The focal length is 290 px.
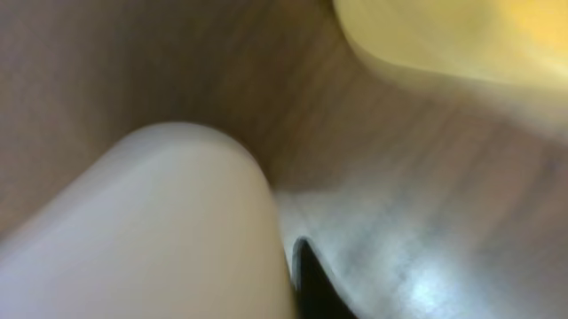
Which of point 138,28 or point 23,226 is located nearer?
point 138,28

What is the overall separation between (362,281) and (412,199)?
0.139 ft

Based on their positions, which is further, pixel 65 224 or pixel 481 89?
pixel 65 224

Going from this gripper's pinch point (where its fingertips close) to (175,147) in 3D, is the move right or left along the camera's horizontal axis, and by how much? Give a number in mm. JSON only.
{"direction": "left", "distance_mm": 43}

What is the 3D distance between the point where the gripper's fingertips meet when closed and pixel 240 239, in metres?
0.033

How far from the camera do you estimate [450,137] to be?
110 millimetres

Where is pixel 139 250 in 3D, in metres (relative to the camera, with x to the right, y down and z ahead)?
(-0.063, 0.041, 0.128)

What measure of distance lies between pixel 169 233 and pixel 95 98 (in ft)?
0.210

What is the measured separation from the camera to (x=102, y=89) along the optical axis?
4.60 inches

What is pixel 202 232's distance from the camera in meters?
0.124

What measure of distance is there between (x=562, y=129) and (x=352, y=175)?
0.079 meters

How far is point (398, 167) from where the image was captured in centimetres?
11.4

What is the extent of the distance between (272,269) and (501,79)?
11.6 cm

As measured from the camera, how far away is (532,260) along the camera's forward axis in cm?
11.9

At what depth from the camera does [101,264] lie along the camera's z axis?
0.131 m

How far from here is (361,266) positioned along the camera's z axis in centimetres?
12.5

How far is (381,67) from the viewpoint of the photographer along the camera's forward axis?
107mm

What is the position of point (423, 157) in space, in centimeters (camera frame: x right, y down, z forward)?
(5.6, 0.0, 11.3)

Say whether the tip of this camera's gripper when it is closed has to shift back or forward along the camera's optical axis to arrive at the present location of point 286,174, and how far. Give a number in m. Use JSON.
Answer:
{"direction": "forward", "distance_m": 0.024}

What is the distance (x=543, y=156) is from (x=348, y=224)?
0.258 ft

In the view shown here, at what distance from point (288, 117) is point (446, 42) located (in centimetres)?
6.3

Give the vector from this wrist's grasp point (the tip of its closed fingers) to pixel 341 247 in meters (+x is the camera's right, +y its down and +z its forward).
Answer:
(0.026, 0.004, 0.029)

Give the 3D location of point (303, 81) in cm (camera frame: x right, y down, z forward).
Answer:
(0.8, -2.9, 11.0)

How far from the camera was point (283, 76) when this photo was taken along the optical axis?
0.110 m
